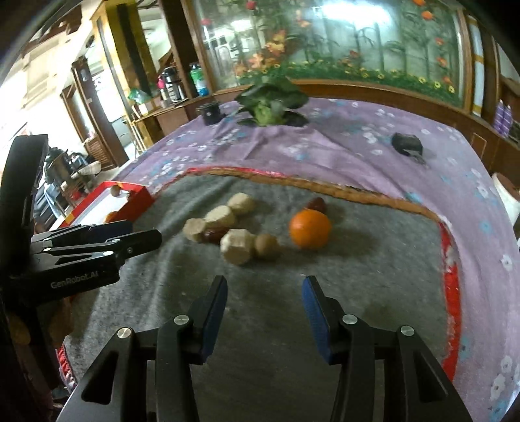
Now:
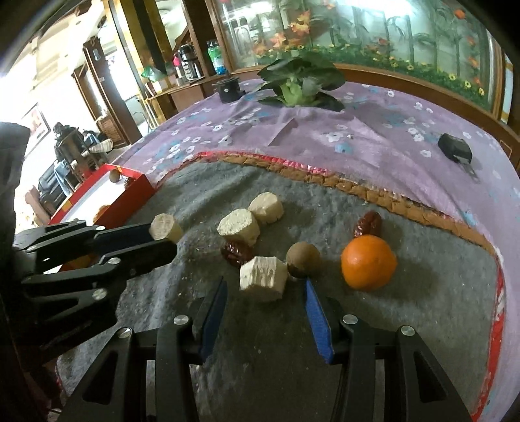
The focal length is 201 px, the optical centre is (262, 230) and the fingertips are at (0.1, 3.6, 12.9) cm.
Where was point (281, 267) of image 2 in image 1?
[249, 236]
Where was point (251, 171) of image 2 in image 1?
[229, 180]
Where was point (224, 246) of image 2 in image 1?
[209, 232]
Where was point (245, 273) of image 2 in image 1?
[224, 241]
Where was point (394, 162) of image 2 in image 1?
[343, 162]
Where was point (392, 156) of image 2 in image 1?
[341, 158]
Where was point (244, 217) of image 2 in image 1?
[224, 210]
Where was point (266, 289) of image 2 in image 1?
[238, 248]
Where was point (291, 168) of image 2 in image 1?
[259, 175]
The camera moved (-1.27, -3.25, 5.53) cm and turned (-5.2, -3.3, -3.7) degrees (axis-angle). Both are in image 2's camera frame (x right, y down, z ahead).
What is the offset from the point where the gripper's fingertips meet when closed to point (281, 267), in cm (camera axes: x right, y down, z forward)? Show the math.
Same point in image 1: (249, 236)
Lens distortion: small
Without the rotation = (249, 236) rotated by (5.2, 3.3, 3.7) degrees = (261, 217)
Shift in y = 217 - 267 = -50 px
Pixels from centre = 217 - 230 = -13 px
Depth = (focal length * move down - pixels from centre * move ahead) / shift = (201 * (-3.25) - (-13) * 5.53) / (-50) = (-653.25 - (-71.89)) / (-50) = -581.36 / (-50) = 11.6 cm
Right of the camera = (x - centre x) * depth / focal length = (281 - 262) * 11.6 / 201 = 1.1 cm
Down from the camera = (y - centre y) * depth / focal length = (267 - 230) * 11.6 / 201 = 2.1 cm
From the fingertips = (right, down, depth) - fingertips = (1.1, 2.1, 11.6) - (0.1, 3.6, 12.9) = (1.0, -1.5, -1.3) cm
Would the fingertips close on that exact spot? maybe
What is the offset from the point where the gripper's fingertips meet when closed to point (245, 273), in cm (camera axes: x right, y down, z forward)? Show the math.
Same point in image 1: (224, 241)
Lens distortion: small
Without the rotation = (224, 241) rotated by (5.2, 3.3, 3.7) degrees = (236, 221)
Shift in y = 221 - 273 = -52 px
Pixels from centre = 221 - 230 = -9 px
Depth = (focal length * move down - pixels from centre * move ahead) / shift = (201 * (-3.25) - (-9) * 5.53) / (-52) = (-653.25 - (-49.77)) / (-52) = -603.48 / (-52) = 11.6 cm
Right of the camera = (x - centre x) * depth / focal length = (245 - 262) * 11.6 / 201 = -1.0 cm
Down from the camera = (y - centre y) * depth / focal length = (273 - 230) * 11.6 / 201 = 2.5 cm
From the fingertips = (right, down, depth) - fingertips = (-1.0, 2.5, 11.6) - (0.1, 3.6, 12.9) = (-1.1, -1.1, -1.3) cm
Would the fingertips close on that exact spot? maybe
